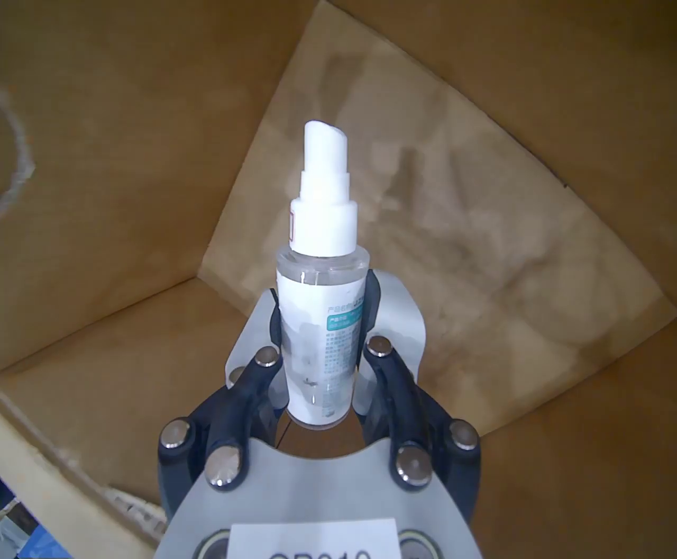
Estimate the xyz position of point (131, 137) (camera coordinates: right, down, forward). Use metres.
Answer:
(-0.086, -0.060, 0.105)

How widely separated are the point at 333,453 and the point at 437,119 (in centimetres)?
24.2

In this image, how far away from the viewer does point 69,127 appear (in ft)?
0.272

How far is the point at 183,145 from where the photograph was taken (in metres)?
0.131

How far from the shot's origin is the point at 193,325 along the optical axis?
0.653ft

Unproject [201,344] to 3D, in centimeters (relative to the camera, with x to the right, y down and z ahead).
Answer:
(-9.7, 5.0, 19.2)

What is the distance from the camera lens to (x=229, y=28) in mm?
106

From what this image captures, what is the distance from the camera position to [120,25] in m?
0.074

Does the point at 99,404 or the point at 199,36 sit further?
the point at 99,404

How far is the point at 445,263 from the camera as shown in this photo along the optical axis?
174 mm

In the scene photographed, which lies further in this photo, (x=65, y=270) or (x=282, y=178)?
(x=282, y=178)

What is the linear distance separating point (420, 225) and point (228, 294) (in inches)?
6.83

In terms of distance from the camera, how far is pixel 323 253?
9.5 cm

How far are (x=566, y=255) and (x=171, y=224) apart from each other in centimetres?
25.1

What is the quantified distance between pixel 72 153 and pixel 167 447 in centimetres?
10.9

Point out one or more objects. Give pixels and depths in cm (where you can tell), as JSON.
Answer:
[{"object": "clear spray bottle", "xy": [321, 317]}, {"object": "box", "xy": [133, 133], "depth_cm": 10.5}]

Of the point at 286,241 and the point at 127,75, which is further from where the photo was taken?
the point at 286,241

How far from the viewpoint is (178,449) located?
2.42 inches
